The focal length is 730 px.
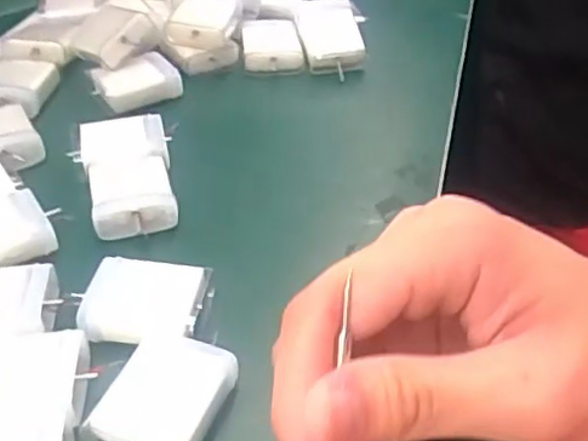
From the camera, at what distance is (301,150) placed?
1.489 ft

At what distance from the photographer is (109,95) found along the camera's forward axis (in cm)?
47.8

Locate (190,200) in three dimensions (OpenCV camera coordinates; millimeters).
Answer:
(-56, -11, 402)

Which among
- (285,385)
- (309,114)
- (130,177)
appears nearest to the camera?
(285,385)

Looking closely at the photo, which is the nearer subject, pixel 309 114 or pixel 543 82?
pixel 309 114

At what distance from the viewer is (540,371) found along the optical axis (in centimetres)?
17.7

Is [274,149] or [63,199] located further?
[274,149]

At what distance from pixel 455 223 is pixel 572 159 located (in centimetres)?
64.5

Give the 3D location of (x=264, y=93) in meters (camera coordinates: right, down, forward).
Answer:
(-0.020, -0.087, 0.506)

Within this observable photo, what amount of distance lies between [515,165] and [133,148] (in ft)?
1.64

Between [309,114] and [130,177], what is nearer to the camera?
[130,177]

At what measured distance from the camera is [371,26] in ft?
1.88

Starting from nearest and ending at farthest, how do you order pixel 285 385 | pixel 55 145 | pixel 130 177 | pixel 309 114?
pixel 285 385
pixel 130 177
pixel 55 145
pixel 309 114

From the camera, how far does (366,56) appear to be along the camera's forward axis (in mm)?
524

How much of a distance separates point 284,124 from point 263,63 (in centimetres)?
6.1

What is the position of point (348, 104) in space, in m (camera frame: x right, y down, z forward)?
(0.037, -0.078, 0.494)

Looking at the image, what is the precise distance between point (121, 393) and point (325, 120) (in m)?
0.25

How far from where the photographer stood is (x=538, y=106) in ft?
2.58

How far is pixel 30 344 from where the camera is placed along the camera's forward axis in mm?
307

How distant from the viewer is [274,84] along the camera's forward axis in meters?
0.51

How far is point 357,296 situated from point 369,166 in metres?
0.26

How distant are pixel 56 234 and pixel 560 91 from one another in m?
0.60

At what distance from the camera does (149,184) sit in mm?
393
